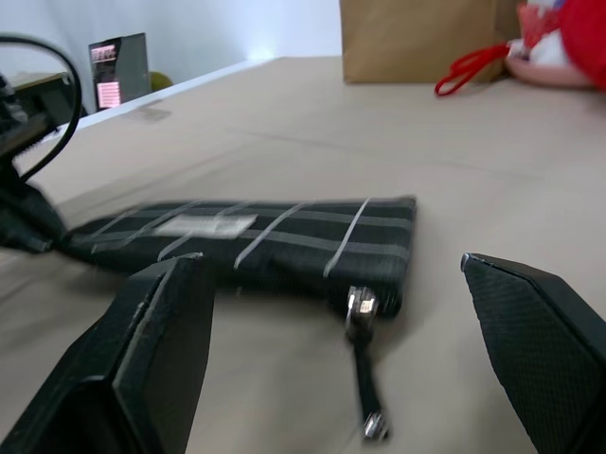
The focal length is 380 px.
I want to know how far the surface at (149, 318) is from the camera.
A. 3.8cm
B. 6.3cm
B
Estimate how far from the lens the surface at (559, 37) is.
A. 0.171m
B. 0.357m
B
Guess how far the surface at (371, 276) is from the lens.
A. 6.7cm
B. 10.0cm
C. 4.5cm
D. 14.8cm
D
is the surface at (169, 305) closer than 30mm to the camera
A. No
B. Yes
A
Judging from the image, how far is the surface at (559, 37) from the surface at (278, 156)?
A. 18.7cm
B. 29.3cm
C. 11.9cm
B
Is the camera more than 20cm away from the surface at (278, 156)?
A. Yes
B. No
A
